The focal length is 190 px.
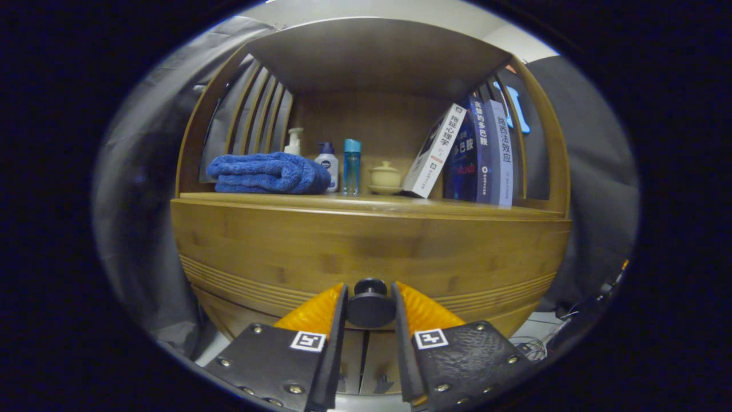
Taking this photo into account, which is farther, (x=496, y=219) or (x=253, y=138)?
(x=253, y=138)

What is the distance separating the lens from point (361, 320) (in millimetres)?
110

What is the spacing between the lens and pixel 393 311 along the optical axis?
0.361 feet

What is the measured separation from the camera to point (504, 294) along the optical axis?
157 mm

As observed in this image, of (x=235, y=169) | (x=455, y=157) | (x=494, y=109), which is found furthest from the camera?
(x=455, y=157)

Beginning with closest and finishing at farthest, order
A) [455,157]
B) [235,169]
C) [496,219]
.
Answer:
[496,219] < [235,169] < [455,157]

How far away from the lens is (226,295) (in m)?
0.152

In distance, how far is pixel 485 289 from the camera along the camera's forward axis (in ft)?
0.506

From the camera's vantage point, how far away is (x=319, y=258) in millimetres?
147

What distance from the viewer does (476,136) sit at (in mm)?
302

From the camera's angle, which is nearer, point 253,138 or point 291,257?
point 291,257

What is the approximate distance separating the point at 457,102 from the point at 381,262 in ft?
2.068

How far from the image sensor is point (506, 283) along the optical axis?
6.11 inches

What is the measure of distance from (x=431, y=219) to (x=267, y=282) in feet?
0.544

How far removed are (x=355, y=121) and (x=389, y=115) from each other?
101 mm

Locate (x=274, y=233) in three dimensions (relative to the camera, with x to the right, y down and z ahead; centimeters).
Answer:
(-8.2, 1.9, 14.4)

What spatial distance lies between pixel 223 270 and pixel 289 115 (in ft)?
1.726

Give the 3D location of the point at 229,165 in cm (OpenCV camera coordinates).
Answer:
(-19.4, -7.6, 19.6)

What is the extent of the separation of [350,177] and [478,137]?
301 mm

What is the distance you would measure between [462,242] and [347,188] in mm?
324

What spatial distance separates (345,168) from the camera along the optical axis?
417 mm

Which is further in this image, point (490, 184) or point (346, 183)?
point (346, 183)

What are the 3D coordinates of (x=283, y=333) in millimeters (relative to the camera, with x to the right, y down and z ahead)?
(-40, 64, 63)
